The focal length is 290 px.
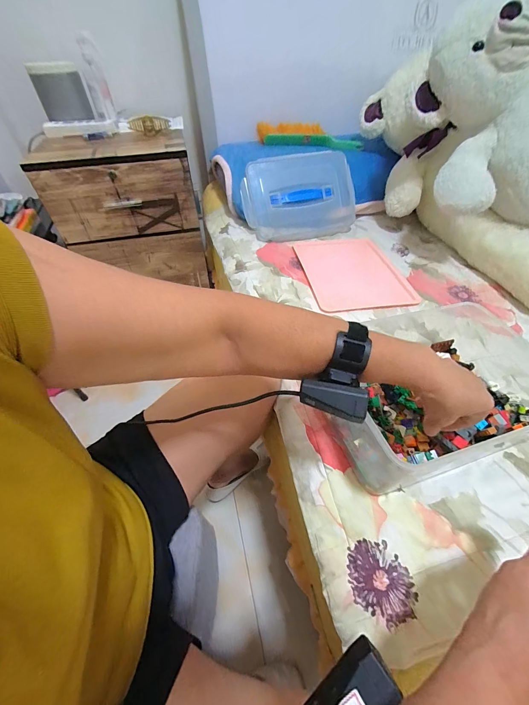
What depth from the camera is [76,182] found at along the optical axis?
2.484ft

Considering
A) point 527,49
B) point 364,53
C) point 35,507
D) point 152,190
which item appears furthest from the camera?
point 364,53

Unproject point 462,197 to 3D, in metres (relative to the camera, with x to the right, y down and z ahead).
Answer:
(0.424, -0.332, 0.622)

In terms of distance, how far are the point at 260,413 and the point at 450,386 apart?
27.3cm

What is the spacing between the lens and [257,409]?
1.519ft

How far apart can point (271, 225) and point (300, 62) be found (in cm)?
81.2

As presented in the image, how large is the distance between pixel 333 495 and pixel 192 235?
842mm

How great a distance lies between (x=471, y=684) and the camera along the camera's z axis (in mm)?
193

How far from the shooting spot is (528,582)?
8.62 inches

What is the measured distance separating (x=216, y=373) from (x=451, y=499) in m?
0.35

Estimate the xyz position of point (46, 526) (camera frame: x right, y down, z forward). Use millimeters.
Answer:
(-153, 122, 204)

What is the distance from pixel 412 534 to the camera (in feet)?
1.16

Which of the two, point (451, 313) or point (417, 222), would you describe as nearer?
point (451, 313)

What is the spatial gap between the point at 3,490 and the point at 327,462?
1.175 ft

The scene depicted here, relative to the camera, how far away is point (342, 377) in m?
0.30

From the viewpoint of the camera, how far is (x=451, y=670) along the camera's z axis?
0.20 m

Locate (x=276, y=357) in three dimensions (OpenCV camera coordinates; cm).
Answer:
(1.2, 0.5, 29.9)

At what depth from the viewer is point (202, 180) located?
137.9 cm

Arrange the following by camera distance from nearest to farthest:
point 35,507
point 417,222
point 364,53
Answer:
point 35,507, point 417,222, point 364,53

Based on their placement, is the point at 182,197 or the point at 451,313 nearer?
the point at 451,313

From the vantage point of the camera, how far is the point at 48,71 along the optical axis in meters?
0.80

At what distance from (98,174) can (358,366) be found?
2.766 feet

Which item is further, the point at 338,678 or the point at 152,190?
the point at 152,190
